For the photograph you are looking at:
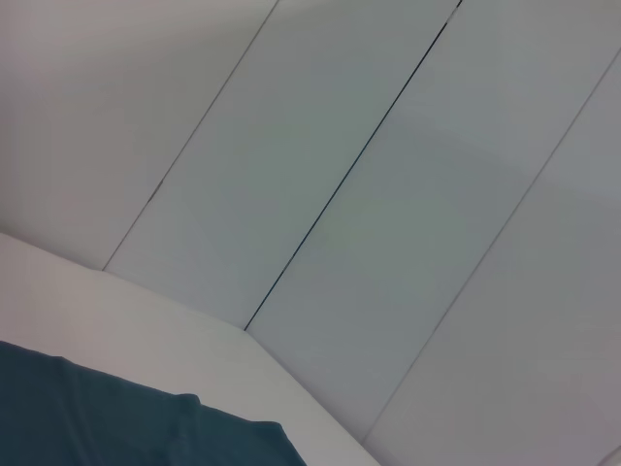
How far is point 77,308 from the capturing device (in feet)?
2.67

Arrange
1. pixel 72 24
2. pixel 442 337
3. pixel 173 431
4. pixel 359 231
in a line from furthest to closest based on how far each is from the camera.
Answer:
pixel 359 231
pixel 442 337
pixel 72 24
pixel 173 431

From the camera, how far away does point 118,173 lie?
3.316ft

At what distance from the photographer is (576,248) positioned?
0.97 m

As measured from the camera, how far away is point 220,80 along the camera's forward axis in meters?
1.05

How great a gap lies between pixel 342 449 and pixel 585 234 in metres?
0.53

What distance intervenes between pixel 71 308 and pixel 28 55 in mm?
375

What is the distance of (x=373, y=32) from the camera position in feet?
3.90

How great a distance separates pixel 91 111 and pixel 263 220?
41.0cm

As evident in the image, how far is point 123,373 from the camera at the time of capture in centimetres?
70.7

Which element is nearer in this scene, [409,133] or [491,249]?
[491,249]

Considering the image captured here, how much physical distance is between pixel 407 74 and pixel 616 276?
23.63 inches

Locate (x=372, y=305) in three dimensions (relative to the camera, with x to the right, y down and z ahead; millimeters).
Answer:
(133, 134, 1158)

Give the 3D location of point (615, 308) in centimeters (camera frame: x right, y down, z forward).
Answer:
(47.4, 10.9, 90.9)

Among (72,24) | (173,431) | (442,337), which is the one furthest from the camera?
(442,337)

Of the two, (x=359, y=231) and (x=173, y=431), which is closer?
(x=173, y=431)

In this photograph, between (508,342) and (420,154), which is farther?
(420,154)

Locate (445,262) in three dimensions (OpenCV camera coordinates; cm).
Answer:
(26.3, 4.8, 109.9)

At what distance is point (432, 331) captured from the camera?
106.8 centimetres

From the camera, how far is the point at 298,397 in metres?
1.08

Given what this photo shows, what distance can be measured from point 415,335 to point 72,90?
0.71m

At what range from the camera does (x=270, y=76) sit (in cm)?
110.1

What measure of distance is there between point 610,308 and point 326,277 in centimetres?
53.5
